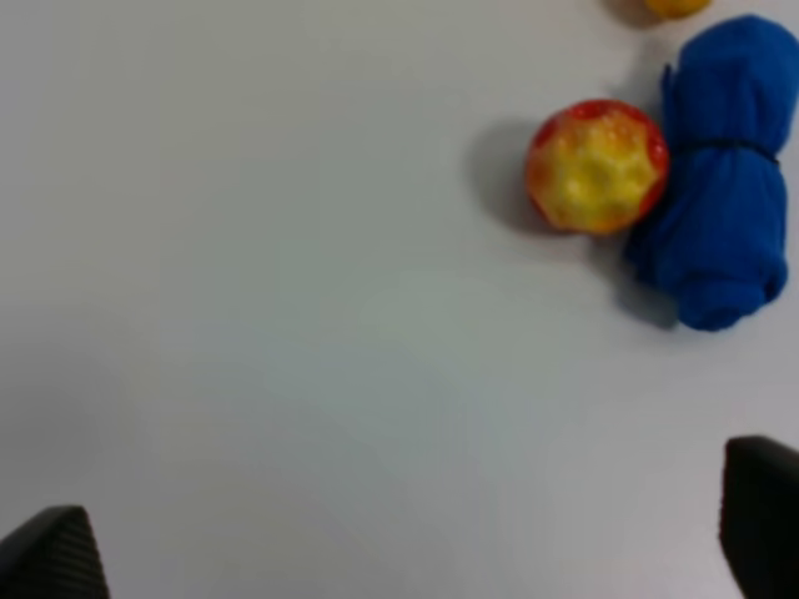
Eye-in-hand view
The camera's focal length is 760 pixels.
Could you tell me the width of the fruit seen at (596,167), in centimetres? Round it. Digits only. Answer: 7
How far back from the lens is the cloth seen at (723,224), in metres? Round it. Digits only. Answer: 0.36
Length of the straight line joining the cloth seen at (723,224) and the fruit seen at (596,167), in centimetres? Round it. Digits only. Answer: 7
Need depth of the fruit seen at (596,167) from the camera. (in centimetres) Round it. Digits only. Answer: 36
